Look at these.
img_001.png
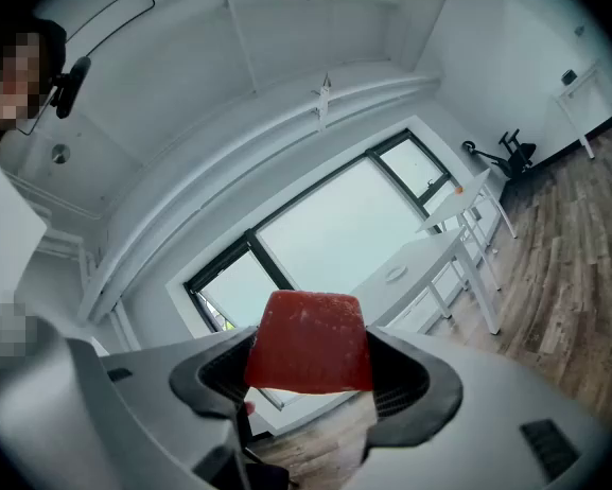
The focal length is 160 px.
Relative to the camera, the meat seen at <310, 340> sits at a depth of 80 millimetres.
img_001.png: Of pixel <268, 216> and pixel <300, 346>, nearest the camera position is pixel <300, 346>.
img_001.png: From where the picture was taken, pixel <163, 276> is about 1218 millimetres away.
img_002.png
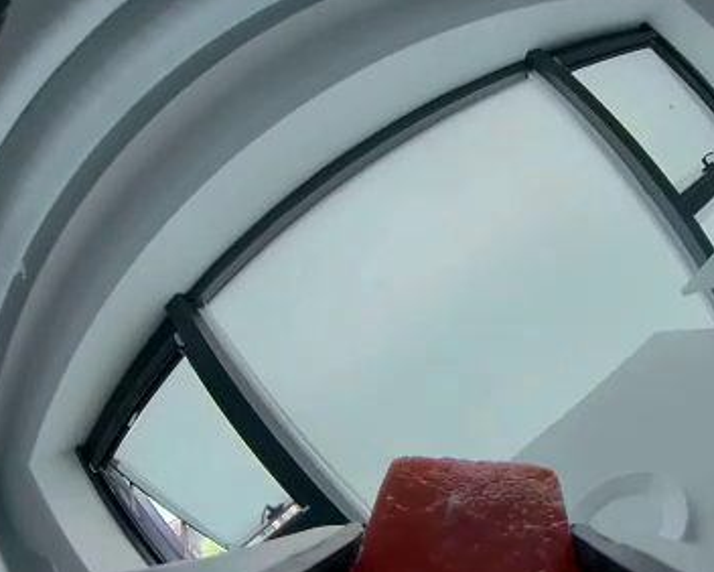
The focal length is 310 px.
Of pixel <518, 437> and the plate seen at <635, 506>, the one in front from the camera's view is the plate seen at <635, 506>.
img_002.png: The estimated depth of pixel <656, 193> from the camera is 807 millimetres.
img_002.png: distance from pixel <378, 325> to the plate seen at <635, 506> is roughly 877 millimetres
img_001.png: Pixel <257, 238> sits 1543 millimetres from the camera.
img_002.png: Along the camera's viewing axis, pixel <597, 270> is 870 millimetres out.
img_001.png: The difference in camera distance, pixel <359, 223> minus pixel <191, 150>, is 837 millimetres.
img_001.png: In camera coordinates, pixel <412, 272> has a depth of 696 millimetres.
